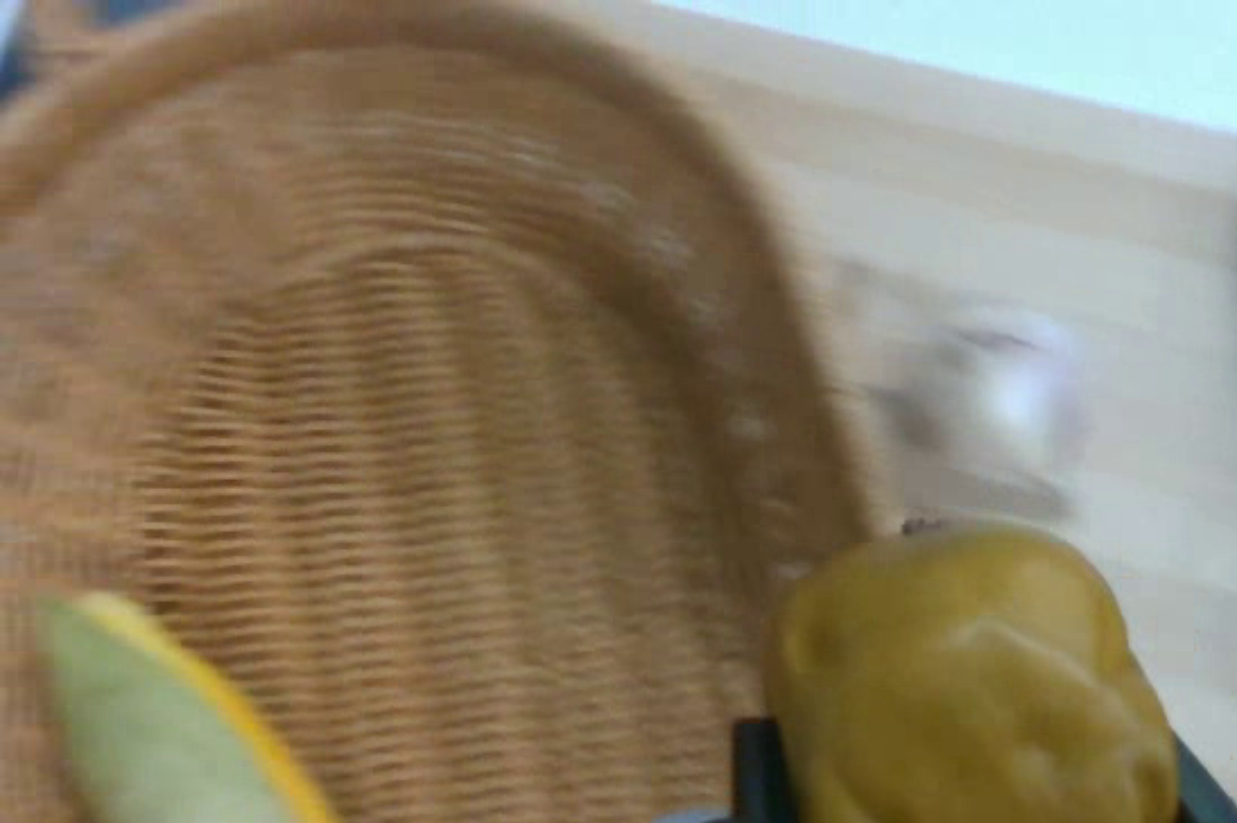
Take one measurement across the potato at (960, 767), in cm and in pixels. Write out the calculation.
Actual size ≈ 4.4 cm
Edge pixels: (793, 780), (1174, 752)
Apparent size = √((1174 - 793)² + (780 - 752)²) = 382 px
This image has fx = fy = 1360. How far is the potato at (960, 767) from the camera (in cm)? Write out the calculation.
Distance = focal length · actual size / apparent size = 1360 · 4.4 / 382 = 15.7 cm
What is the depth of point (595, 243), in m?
0.407
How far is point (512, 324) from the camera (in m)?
0.408
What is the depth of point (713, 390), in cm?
39.1
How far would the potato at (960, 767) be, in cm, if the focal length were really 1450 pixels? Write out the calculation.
Distance = focal length · actual size / apparent size = 1450 · 4.4 / 382 = 16.7 cm
